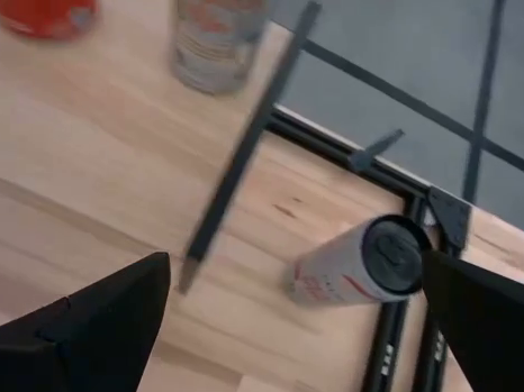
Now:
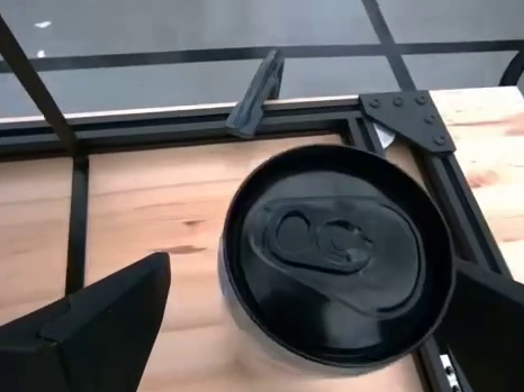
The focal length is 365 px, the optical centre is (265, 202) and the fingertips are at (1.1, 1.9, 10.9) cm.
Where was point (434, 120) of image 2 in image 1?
[464, 225]
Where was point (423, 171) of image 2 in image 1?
[440, 248]
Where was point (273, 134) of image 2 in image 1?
[369, 177]
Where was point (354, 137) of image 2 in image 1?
[413, 208]
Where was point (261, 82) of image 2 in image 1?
[381, 145]
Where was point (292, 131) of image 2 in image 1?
[380, 182]
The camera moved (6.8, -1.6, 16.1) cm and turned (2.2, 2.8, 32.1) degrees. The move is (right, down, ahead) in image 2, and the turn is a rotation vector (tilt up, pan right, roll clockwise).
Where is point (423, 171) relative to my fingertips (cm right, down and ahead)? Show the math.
Match in image 1: (440, 248)
Lens distortion: small
With the camera's turn undone = (440, 248) rotated by (-2.2, -2.8, -32.1) degrees = (421, 167)
Shift in y = 167 - 171 = -4 px, too small to triangulate
Depth by eye ~ 28.2 cm
Right of the camera = (x - centre x) * depth / focal length = (423 - 265) * 28.2 / 365 = 12.2 cm
Down from the camera = (y - centre y) * depth / focal length = (171 - 202) * 28.2 / 365 = -2.4 cm
Offset = (right, down, depth) - fingertips = (12.2, -2.4, 28.2) - (1.1, 1.9, 10.9) = (11.1, -4.3, 17.3) cm
Would closing now pinch that exact spot? no
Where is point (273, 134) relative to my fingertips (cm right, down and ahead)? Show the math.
Match in image 1: (369, 177)
Lens distortion: small
With the camera's turn undone = (369, 177) rotated by (-2.2, -2.8, -32.1) degrees = (326, 145)
Shift in x = 326 - 273 = 53 px
Pixels from centre = 326 - 265 = 61 px
Depth = (focal length * move right - pixels from centre * move ahead) / shift = (365 * 6.8 - 61 * 16.1) / 53 = (2482 - 982.1) / 53 = 1499.9 / 53 = 28.3 cm
Right of the camera = (x - centre x) * depth / focal length = (273 - 265) * 28.3 / 365 = 0.6 cm
Down from the camera = (y - centre y) * depth / focal length = (134 - 202) * 28.3 / 365 = -5.3 cm
Offset = (right, down, depth) - fingertips = (0.6, -5.3, 28.3) - (1.1, 1.9, 10.9) = (-0.5, -7.2, 17.4) cm
Would closing now pinch that exact spot? no
